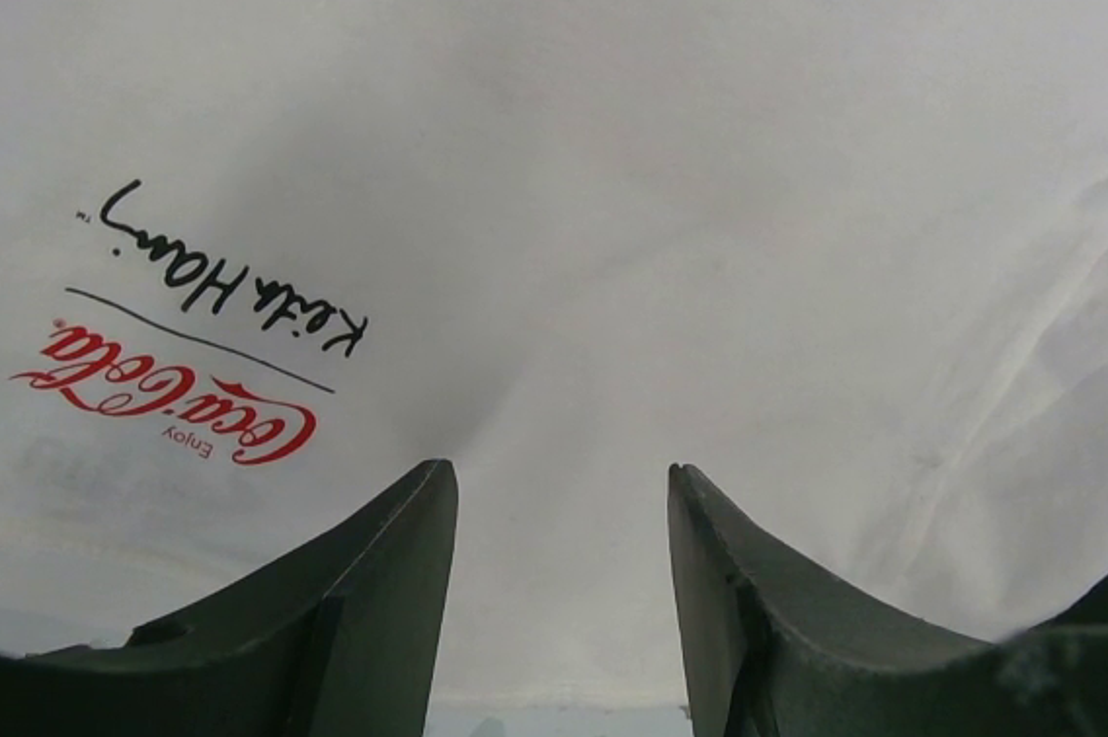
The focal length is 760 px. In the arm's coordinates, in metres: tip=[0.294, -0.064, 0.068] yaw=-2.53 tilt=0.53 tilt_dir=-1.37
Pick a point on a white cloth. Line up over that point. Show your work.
White cloth: pixel (798, 188)
Where the gripper would land: (515, 364)
Gap right in the picture: about 0.079 m
Gap up in the picture: about 0.045 m
Picture right, in the arm's axes = (cos(yaw), sin(yaw)) = (cos(-2.53), sin(-2.53)) = (-0.819, -0.574)
Picture up, in the arm's axes = (-sin(yaw), cos(yaw)) = (0.574, -0.819)
Move = gap right * picture right + gap up * picture up = 0.079 * (-0.819, -0.574) + 0.045 * (0.574, -0.819) = (-0.039, -0.082) m
Goal = tip + move = (0.294, -0.064) + (-0.039, -0.082) = (0.255, -0.146) m
Length of the move = sqrt((-0.039)^2 + (-0.082)^2) = 0.091 m
Lined up already (within 0.02 m)? 0.091 >= 0.02, so no
